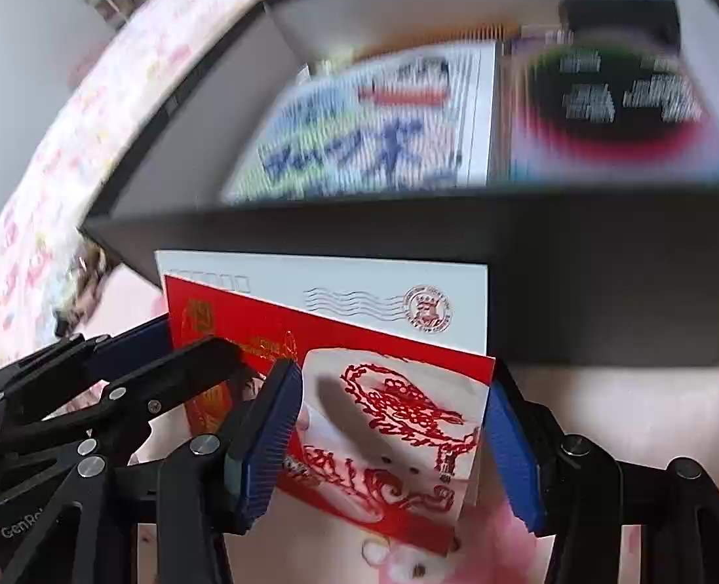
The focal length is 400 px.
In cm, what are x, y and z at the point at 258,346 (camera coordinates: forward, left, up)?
(14.0, 3.6, -2.0)

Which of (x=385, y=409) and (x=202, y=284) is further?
(x=202, y=284)

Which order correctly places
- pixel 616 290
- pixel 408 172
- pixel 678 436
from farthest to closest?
pixel 408 172, pixel 678 436, pixel 616 290

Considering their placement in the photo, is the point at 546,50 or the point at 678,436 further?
the point at 546,50

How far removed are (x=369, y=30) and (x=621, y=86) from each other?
20.2 centimetres

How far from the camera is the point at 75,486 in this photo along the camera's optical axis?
0.061 meters

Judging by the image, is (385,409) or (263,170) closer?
(385,409)

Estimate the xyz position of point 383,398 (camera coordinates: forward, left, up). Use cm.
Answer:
(11.8, -0.7, -3.2)

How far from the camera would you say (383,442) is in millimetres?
122

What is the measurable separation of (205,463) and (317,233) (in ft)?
0.210

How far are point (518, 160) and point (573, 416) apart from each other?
0.110 metres

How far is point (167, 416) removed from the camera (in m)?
0.222

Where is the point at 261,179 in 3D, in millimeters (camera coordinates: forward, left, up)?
(233, 60, 67)

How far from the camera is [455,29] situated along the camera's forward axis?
0.248 meters

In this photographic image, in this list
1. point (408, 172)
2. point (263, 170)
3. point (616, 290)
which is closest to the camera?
point (616, 290)

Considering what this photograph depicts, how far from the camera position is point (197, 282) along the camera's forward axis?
0.151 metres

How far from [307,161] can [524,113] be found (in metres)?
0.121

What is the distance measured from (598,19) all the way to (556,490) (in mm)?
226

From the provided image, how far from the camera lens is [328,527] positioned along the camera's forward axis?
0.508 ft

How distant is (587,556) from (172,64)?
65.8cm

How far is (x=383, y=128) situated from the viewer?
0.661 ft

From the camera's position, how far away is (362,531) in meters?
0.149

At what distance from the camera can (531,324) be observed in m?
0.123
